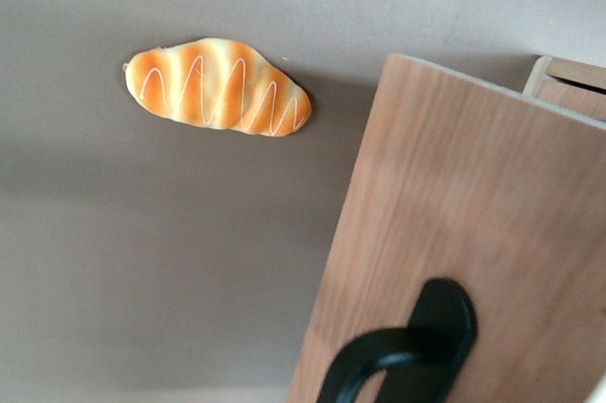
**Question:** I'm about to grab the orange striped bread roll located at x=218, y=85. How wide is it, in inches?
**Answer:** 2.3 inches.

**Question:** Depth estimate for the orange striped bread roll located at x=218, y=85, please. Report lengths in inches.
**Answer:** 12.2 inches.

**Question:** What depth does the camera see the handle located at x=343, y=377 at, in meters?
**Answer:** 0.151 meters.

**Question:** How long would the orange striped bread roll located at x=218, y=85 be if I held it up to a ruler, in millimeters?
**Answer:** 133 millimeters.

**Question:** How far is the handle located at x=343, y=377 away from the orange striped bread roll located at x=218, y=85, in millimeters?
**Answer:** 229 millimeters.

